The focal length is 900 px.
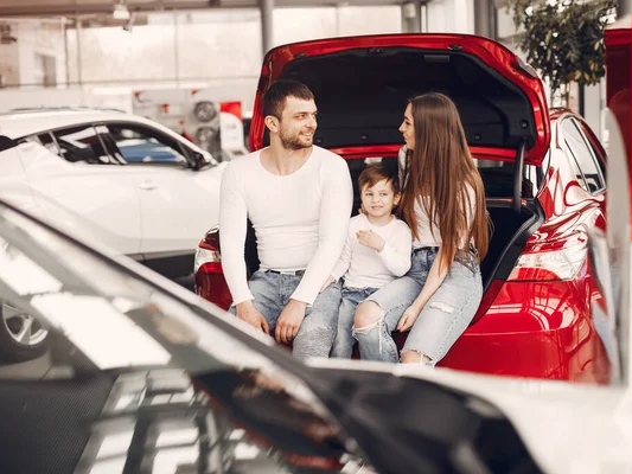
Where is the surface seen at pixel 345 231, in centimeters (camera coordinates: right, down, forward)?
(10, -2, 312)

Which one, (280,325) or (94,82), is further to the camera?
(94,82)

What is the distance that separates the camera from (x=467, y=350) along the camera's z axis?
2.86 meters

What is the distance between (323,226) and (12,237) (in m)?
1.96

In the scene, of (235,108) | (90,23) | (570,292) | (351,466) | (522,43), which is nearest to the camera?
(351,466)

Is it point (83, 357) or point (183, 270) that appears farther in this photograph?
point (183, 270)

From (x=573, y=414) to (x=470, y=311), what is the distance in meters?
1.54

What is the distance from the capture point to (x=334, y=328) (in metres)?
3.04

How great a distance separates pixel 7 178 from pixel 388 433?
5.42 meters

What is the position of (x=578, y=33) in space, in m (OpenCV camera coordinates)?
(2.57, -1.99, 8.87)

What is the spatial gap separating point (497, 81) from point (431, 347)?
4.16 ft

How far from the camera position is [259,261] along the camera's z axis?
3.53 meters

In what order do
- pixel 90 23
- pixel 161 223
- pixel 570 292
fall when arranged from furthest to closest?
pixel 90 23, pixel 161 223, pixel 570 292

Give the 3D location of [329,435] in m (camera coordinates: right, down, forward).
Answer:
(0.02, 0.24, 1.10)

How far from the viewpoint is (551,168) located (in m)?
3.79

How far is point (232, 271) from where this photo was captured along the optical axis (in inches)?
124

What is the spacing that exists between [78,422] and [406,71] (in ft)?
9.05

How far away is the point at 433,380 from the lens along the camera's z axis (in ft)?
4.40

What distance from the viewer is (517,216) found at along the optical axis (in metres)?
3.56

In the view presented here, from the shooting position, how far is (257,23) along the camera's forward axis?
19251 mm

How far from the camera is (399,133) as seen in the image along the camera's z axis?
157 inches

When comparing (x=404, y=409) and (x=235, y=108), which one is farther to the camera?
(x=235, y=108)

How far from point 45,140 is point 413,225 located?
13.0ft
